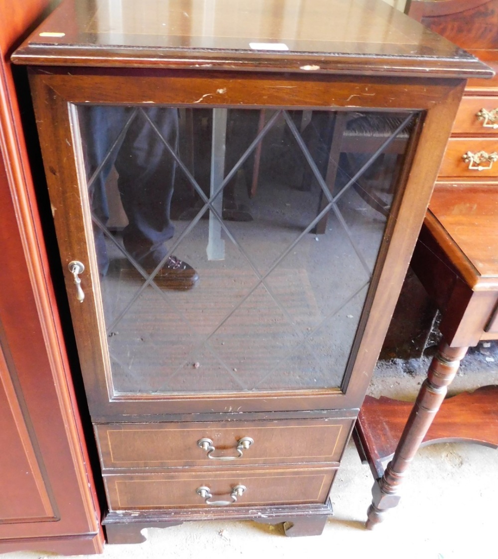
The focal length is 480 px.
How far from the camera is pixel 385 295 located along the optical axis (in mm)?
718

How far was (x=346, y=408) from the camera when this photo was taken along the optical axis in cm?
86

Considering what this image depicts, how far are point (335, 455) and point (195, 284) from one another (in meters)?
0.46

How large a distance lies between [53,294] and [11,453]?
31 centimetres

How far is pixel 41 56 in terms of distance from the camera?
0.48m

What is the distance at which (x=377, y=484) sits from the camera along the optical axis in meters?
1.01

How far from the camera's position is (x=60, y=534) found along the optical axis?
0.93 meters

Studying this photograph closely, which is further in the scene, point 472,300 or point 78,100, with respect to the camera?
point 472,300

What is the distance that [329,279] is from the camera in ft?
2.40

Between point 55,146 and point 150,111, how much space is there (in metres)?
0.12

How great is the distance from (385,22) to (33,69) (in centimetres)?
47

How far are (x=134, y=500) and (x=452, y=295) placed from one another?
710 millimetres

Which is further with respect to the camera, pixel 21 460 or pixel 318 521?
pixel 318 521

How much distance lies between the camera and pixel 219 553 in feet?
3.35

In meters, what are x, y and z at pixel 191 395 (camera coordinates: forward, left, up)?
(0.81, 0.10, -0.20)

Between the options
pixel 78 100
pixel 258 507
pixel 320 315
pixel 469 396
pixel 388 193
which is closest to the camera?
pixel 78 100

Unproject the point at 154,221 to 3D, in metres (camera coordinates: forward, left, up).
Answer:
(0.64, 0.13, 0.08)

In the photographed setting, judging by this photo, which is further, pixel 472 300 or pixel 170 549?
pixel 170 549

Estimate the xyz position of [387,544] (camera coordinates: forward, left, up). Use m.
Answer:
(1.05, -0.30, -0.58)

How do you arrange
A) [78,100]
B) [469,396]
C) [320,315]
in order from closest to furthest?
1. [78,100]
2. [320,315]
3. [469,396]

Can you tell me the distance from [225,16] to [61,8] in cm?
21

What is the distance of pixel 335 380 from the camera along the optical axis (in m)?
0.83

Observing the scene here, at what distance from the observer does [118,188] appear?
1.98ft
